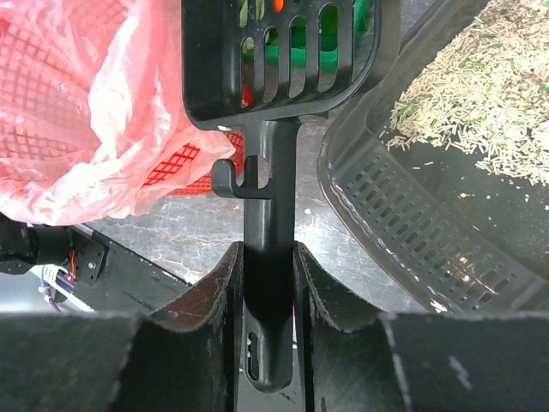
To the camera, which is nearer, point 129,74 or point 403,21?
point 129,74

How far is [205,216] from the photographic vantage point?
1.534ft

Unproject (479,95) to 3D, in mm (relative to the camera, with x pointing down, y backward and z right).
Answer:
(-110, -330, 205)

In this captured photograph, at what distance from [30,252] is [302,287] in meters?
0.542

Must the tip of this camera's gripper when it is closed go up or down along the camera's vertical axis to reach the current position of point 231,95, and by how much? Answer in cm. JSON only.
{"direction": "up", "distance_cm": 7.4}

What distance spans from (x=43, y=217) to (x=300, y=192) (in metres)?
0.263

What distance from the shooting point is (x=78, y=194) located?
24.1 cm

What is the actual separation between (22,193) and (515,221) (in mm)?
443

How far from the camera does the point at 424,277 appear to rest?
10.88 inches

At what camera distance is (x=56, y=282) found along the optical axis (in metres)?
0.593

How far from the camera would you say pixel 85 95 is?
1.285ft

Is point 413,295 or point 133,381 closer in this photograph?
point 133,381

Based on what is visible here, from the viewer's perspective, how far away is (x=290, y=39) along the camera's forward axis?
13.8 cm

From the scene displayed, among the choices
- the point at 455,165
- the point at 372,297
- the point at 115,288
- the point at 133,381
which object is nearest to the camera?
the point at 133,381

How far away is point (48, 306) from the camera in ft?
1.958

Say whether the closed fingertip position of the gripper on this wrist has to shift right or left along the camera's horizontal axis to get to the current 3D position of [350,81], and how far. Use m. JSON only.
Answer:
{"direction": "right", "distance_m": 0.030}

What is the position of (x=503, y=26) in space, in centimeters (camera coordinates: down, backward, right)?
(-17.5, -32.3, 22.5)

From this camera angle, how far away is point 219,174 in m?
0.129

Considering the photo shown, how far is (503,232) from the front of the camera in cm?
31.4

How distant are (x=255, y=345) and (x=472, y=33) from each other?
368 millimetres

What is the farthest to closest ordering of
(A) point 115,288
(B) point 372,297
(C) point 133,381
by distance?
1. (A) point 115,288
2. (B) point 372,297
3. (C) point 133,381

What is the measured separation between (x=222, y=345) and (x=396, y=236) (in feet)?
0.788

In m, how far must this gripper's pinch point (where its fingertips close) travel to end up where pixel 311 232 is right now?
0.255

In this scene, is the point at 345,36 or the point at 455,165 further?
the point at 455,165

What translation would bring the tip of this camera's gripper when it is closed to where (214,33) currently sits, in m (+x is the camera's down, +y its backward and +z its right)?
(-0.104, -0.015, -0.027)

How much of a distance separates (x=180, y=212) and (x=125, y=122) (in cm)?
27.4

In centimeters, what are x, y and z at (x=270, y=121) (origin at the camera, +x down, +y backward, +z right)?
(-3.3, -13.1, -0.1)
